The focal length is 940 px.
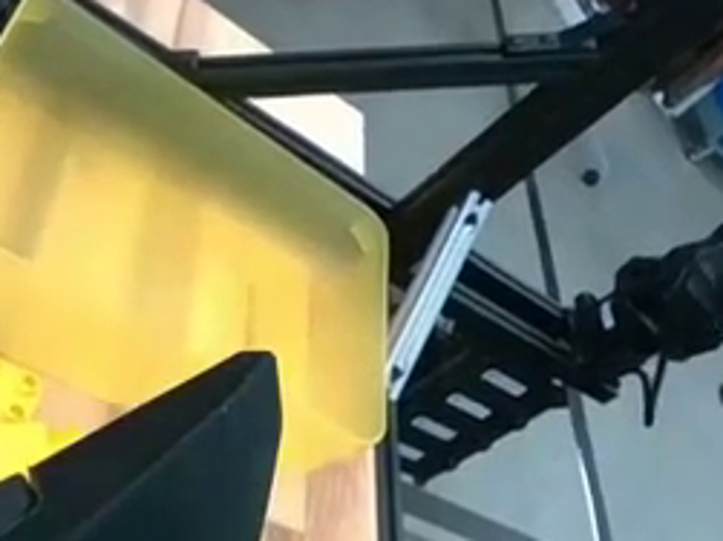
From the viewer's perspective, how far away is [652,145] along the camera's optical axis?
4424 mm

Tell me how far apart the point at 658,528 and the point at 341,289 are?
7.251 ft

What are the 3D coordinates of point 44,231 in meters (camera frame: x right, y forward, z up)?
(-0.165, 0.519, 0.021)

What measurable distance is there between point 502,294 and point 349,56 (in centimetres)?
28.5

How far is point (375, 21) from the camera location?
3096 mm

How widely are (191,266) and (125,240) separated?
43mm

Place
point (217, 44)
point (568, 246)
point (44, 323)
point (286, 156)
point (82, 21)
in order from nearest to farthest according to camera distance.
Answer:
point (44, 323) → point (82, 21) → point (286, 156) → point (217, 44) → point (568, 246)

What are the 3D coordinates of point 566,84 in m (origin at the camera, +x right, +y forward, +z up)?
(0.133, 0.588, 0.120)

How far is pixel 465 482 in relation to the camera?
2091 millimetres

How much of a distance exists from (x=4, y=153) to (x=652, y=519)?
237.2 cm

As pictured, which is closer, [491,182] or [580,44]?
[580,44]

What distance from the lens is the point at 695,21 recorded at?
0.54 m

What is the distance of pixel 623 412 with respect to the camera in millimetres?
2781

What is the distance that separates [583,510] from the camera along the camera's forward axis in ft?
7.64

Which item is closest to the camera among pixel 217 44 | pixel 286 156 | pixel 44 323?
pixel 44 323

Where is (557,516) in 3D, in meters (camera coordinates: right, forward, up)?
(0.483, 2.256, -0.602)

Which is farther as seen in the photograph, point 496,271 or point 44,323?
point 496,271

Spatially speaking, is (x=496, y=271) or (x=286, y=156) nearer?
(x=286, y=156)

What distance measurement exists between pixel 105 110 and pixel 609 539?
2.08 m

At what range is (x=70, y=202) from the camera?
0.54 metres

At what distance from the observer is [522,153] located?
627 mm

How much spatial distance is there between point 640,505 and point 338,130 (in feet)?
6.82

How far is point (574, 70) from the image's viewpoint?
1.905ft
